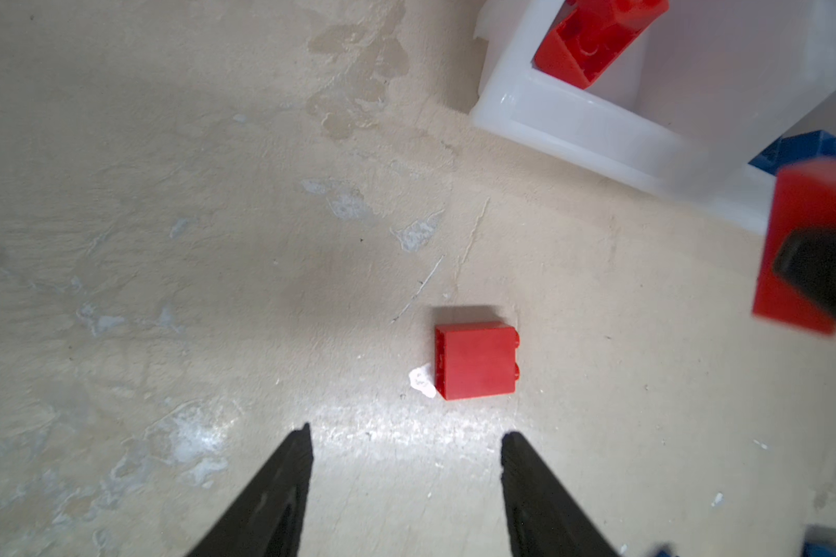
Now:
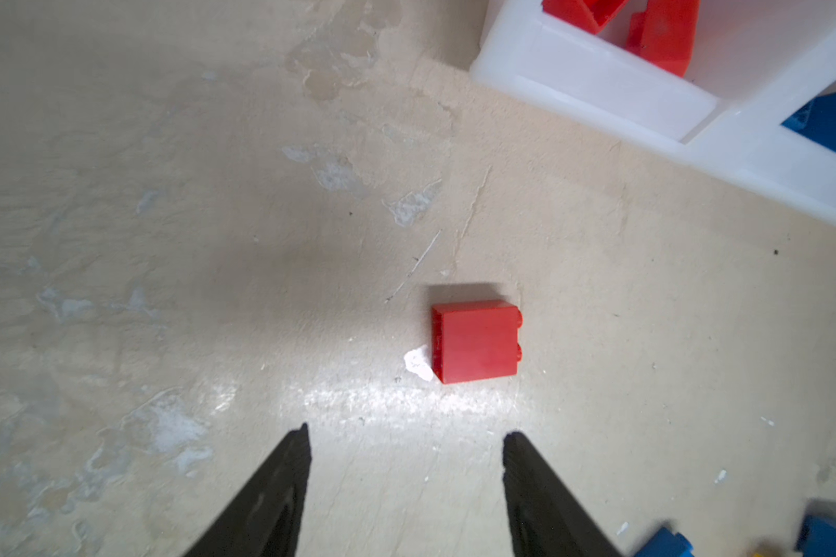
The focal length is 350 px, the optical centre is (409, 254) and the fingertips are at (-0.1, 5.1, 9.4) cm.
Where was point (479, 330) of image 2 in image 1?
[478, 349]
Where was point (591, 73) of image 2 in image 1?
[577, 119]
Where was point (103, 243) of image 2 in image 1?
[138, 264]
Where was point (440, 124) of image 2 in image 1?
[443, 161]
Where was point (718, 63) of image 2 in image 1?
[690, 111]
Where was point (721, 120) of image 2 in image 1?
[694, 160]
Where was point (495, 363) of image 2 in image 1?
[494, 382]
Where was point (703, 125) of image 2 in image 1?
[679, 164]
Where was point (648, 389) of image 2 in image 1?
[641, 410]
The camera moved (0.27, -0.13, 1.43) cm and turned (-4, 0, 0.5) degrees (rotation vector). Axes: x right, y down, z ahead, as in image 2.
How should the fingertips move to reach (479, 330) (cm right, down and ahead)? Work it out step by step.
In image 1: (478, 349)
Lens distortion: small
Corrected for the turn = (478, 349) rotated by (4, 0, -0.5) degrees = (478, 323)
Shift in y = 323 - 330 = -7 px, too small to triangulate
Depth ≈ 16.0 cm
Right of the camera ≈ 3.2 cm
Down from the camera ≈ 3.2 cm
Offset = (right, down, depth) - fingertips = (3.2, 3.2, 16.0) - (-0.1, 5.1, 9.4) = (3.3, -1.9, 6.6) cm
If I closed now, would that point be between the fingertips? no
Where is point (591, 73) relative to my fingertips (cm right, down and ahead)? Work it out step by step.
In image 1: (577, 119)
Lens distortion: small, but non-square pixels can throw off triangulation
Depth ≈ 13.7 cm
Right of the camera ≈ 7.2 cm
Down from the camera ≈ -6.7 cm
Offset = (right, down, depth) - fingertips = (7.2, -6.7, 13.7) - (-0.1, 5.1, 9.4) = (7.3, -11.8, 4.3) cm
If I closed now, would that point be between the fingertips? no
